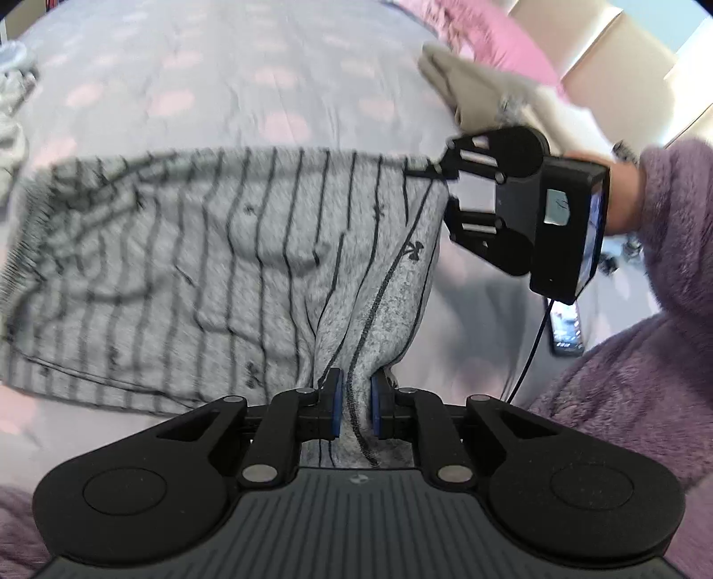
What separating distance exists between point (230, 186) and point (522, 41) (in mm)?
1096

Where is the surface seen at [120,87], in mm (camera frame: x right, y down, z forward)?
(-363, -323, 326)

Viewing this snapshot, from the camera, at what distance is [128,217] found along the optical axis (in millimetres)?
248

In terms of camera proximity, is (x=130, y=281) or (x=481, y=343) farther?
(x=481, y=343)

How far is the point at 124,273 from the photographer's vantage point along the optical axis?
22.9cm

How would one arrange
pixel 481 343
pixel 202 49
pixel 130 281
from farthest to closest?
1. pixel 202 49
2. pixel 481 343
3. pixel 130 281

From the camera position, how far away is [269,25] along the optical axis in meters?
0.527

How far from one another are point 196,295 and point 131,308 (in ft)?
0.192

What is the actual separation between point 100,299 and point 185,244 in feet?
0.299

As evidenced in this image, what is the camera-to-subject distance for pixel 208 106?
357mm

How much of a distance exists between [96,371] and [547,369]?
474 mm

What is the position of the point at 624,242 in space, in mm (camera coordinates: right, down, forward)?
(626, -139, 595)

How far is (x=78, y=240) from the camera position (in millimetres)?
223

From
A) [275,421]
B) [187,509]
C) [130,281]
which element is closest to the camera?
[187,509]

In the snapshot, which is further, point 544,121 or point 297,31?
point 297,31

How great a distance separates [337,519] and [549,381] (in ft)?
1.292

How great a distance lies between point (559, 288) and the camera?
0.167 meters

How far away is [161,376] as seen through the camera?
0.710 feet

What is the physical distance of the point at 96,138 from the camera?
0.282 m

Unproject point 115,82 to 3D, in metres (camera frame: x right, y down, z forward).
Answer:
(-0.385, -0.344, 0.328)

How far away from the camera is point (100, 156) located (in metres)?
0.275

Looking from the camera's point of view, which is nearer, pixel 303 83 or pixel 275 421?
pixel 275 421

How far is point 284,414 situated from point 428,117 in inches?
22.35
